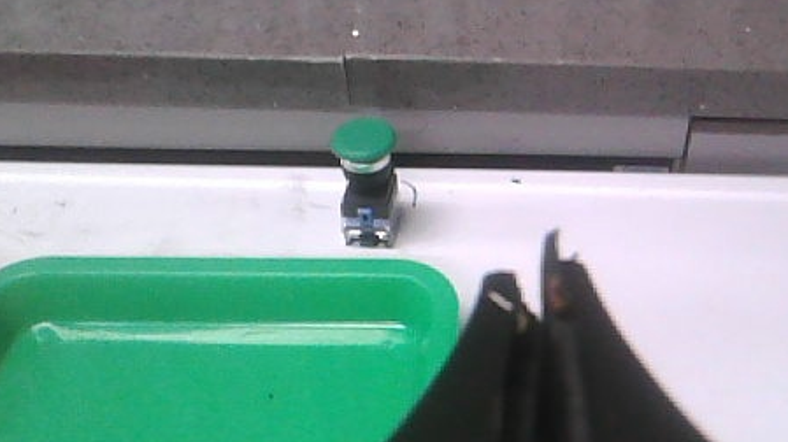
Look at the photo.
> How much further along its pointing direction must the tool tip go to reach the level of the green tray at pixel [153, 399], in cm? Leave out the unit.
26.3
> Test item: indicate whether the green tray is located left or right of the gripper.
left
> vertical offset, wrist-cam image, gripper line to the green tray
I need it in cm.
22.8 down
